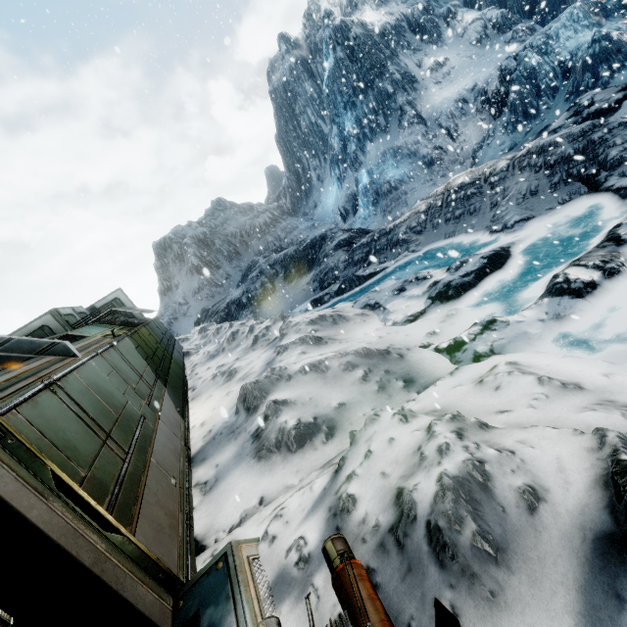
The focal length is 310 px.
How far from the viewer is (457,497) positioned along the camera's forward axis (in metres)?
2.57

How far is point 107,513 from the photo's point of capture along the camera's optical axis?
3.20m

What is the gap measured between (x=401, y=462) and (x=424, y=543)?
2.54 feet

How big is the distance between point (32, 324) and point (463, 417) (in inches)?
567

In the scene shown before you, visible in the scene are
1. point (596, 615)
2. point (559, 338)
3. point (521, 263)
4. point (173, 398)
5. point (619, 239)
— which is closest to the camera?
point (596, 615)

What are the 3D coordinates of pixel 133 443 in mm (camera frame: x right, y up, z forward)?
(-2742, -1980, 4781)

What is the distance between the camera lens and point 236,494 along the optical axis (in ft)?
15.8

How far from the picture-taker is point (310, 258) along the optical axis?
786 inches

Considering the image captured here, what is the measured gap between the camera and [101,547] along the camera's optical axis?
120 inches

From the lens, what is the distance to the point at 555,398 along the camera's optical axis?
3592 mm

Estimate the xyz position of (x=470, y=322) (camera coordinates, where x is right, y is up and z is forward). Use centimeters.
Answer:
(344, -20, 687)

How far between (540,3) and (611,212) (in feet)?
114

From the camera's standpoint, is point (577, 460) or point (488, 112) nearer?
point (577, 460)

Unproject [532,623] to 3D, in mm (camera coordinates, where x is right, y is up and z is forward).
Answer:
(1398, -1980, 2002)

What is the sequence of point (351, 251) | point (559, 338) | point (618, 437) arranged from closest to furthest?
1. point (618, 437)
2. point (559, 338)
3. point (351, 251)

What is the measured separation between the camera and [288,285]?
20.3 m

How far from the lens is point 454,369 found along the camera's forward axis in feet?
18.4

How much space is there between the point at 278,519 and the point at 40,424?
280 cm

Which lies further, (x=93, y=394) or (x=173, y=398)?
(x=173, y=398)

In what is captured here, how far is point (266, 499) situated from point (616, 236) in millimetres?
8000

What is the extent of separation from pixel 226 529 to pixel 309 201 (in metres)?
45.8

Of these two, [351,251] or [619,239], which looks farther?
[351,251]

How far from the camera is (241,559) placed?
343cm
